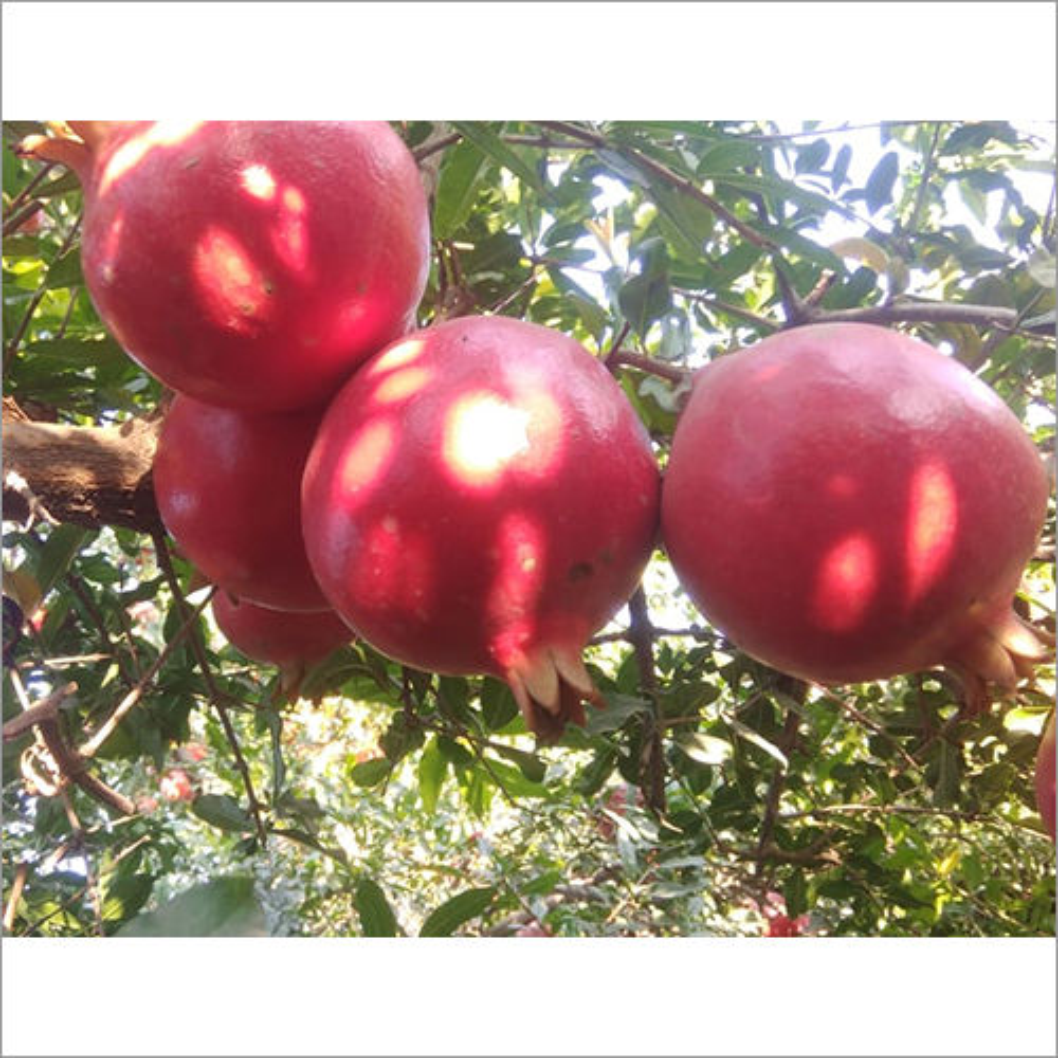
the pomegranate near [485, 508] span across	3.3 inches
the pomegranate calyx near [995, 659] width across	0.9 inches
depth to the pomegranate near [485, 508]	15.3 inches
3D distance between the pomegranate near [485, 508] and the pomegranate calyx near [995, 659]	5.0 inches
